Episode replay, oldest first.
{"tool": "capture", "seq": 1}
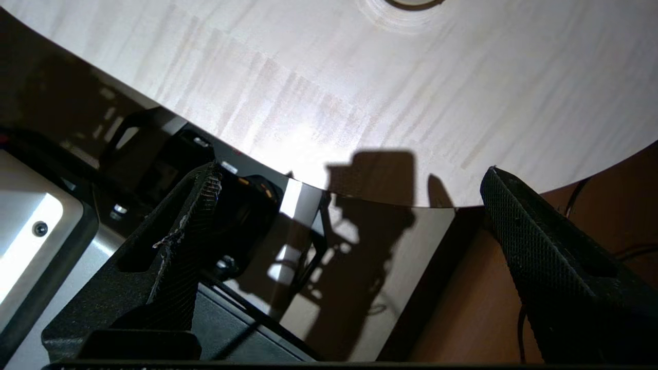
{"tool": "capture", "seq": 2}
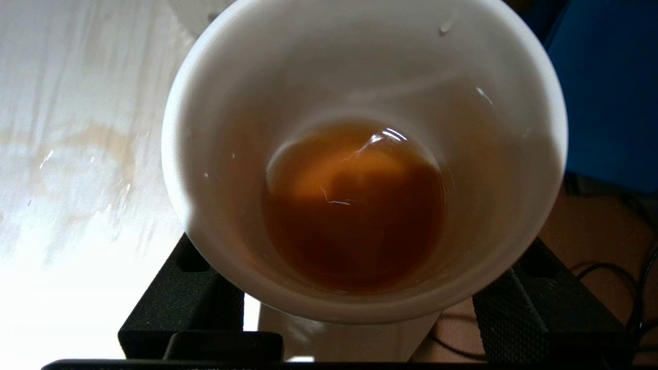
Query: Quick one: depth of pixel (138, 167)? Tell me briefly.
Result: Looking through the camera, pixel (138, 167) is about 18.4 cm away.
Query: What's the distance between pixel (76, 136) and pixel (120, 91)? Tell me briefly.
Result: Going straight from pixel (76, 136) to pixel (120, 91) covers 3.4 cm.
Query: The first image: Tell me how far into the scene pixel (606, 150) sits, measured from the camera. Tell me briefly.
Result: By my estimate, pixel (606, 150) is 23.9 cm from the camera.
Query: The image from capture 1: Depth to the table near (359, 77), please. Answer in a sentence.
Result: The camera sees the table near (359, 77) at a depth of 26.0 cm.
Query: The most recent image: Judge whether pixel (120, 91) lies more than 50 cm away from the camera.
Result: No
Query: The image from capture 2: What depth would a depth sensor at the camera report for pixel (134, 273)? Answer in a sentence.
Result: Seen from the camera, pixel (134, 273) lies at a depth of 17.9 cm.
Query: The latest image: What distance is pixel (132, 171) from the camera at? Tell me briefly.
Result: Pixel (132, 171) lies at roughly 18.4 cm from the camera.
